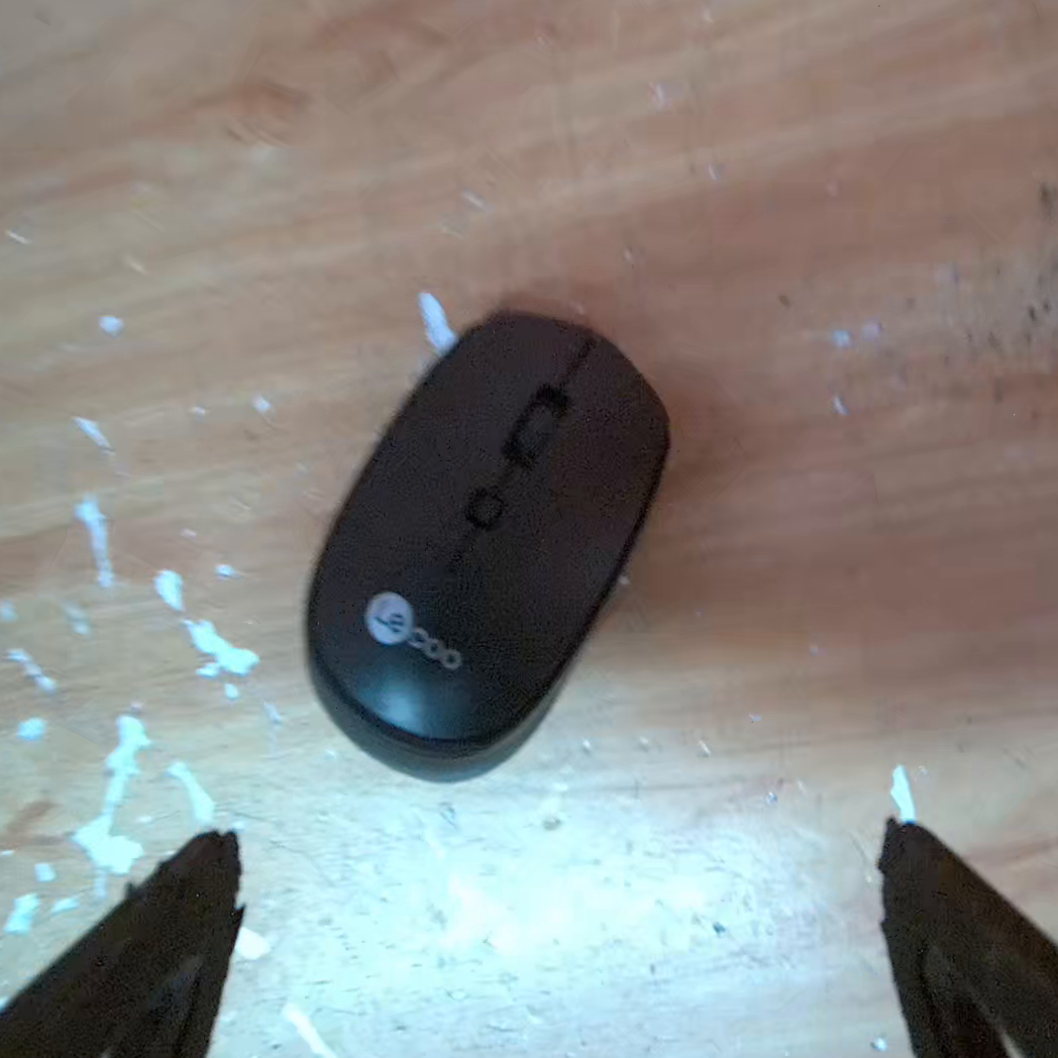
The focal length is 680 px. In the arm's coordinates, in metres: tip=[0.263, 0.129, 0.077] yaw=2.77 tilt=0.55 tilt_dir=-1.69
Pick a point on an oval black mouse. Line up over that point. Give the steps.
Oval black mouse: pixel (486, 538)
Going straight down, the gripper lands at: (608, 733)
Error right in the picture ≈ -0.021 m
Error up in the picture ≈ 0.043 m
Picture right, in the arm's axes = (cos(yaw), sin(yaw)) = (cos(2.77), sin(2.77)) = (-0.932, 0.363)
Picture up, in the arm's axes = (-sin(yaw), cos(yaw)) = (-0.363, -0.932)
Move = error right × picture right + error up × picture up = -0.021 × (-0.932, 0.363) + 0.043 × (-0.363, -0.932) = (0.004, -0.048) m
Target = tip + move = (0.263, 0.129) + (0.004, -0.048) = (0.267, 0.081) m
Length of the move = √(0.004² + (-0.048)²) = 0.048 m
Lined up before moving (within 0.02 m)? 0.048 ≥ 0.02, so no
